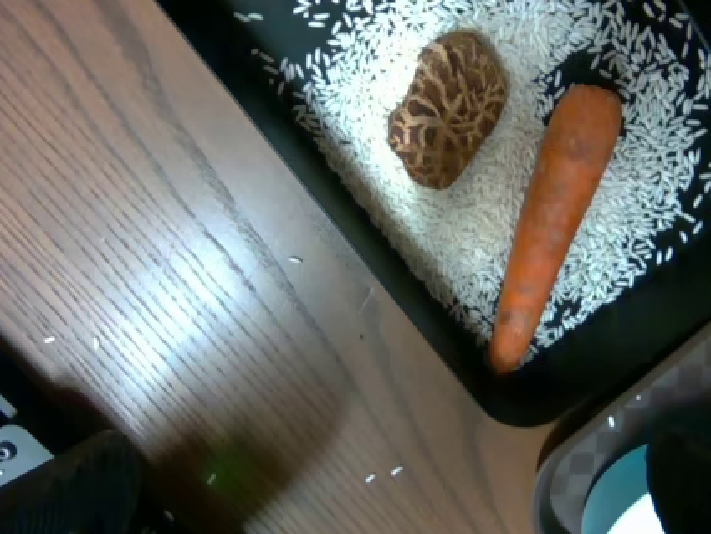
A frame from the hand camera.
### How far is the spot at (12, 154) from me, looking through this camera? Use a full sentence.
The range from the camera to the spot at (12, 154) is 25.8 cm.

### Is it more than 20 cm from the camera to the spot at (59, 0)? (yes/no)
yes

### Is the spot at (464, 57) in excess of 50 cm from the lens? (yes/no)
no

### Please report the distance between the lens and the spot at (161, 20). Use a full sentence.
The distance between the lens and the spot at (161, 20) is 23.9 cm.

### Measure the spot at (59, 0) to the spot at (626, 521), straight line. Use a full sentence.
The vector from the spot at (59, 0) to the spot at (626, 521) has a length of 33.5 cm.

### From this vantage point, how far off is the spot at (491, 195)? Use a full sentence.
In camera coordinates, the spot at (491, 195) has a depth of 24.5 cm.

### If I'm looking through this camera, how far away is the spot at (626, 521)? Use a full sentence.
In camera coordinates, the spot at (626, 521) has a depth of 23.1 cm.

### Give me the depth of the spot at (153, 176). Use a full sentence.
The spot at (153, 176) lies at roughly 25.6 cm from the camera.

